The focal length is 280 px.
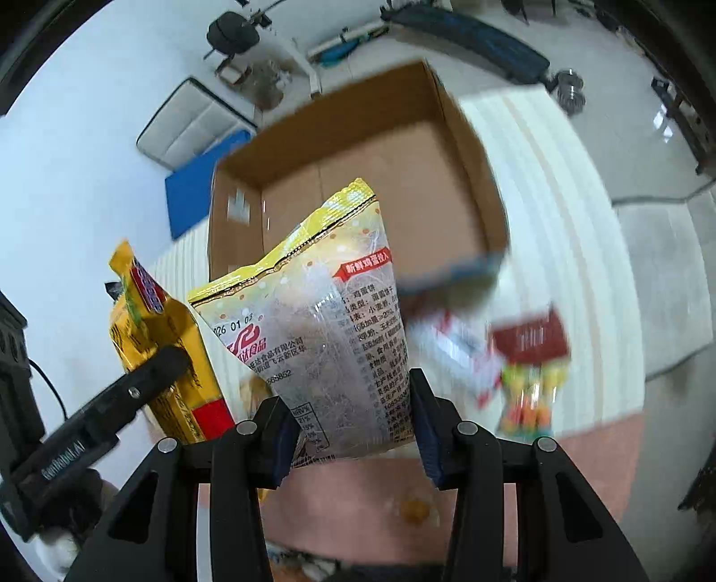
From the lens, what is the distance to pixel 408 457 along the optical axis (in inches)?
12.31

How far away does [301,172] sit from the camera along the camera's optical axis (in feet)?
1.32

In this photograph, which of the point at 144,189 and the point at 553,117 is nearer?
the point at 553,117

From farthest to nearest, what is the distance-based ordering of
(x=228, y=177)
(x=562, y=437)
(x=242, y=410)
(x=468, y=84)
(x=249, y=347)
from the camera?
1. (x=468, y=84)
2. (x=242, y=410)
3. (x=228, y=177)
4. (x=562, y=437)
5. (x=249, y=347)

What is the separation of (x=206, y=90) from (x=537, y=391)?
46.64 inches

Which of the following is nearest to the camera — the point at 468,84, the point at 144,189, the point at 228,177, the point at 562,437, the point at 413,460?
the point at 562,437

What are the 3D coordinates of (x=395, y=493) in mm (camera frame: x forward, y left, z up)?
(315, -53, -262)

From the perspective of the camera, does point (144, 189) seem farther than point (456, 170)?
Yes

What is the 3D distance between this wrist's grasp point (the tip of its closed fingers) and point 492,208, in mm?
190

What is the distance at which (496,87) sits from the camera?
2.976 ft

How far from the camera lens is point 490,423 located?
0.28 metres

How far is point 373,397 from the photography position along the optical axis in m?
0.10

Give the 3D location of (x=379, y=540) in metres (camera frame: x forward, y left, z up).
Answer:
(0.319, -0.036, -0.378)

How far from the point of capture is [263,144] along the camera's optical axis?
326mm

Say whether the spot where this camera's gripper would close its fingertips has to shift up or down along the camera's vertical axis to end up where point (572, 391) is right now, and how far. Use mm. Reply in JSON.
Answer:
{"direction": "down", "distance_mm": 65}

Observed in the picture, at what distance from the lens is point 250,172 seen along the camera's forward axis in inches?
14.97

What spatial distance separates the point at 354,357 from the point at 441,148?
0.33 metres

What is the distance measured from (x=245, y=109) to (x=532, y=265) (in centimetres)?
197.3

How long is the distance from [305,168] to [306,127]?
90mm

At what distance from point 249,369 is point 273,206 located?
27.6 cm

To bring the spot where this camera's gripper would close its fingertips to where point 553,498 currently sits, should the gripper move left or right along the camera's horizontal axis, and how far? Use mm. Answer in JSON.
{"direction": "right", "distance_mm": 47}

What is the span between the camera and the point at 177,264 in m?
0.56

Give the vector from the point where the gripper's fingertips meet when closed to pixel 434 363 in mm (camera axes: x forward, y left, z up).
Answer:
(179, -88, -33)

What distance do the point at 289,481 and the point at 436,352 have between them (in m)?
0.33

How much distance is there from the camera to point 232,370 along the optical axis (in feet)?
1.49

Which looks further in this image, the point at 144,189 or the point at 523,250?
the point at 144,189

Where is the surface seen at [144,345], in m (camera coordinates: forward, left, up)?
(0.125, 0.125, -0.025)
